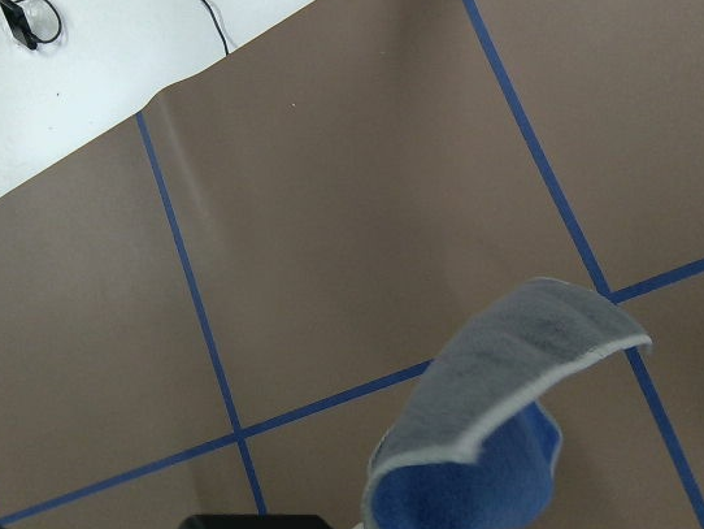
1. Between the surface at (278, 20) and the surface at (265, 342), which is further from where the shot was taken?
surface at (278, 20)
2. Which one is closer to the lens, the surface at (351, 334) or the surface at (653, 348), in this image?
surface at (653, 348)
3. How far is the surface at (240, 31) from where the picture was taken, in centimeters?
78.6
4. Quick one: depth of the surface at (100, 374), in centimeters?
73.1
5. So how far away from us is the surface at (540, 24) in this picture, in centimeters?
54.7
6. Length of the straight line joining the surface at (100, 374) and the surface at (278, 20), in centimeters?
49.4
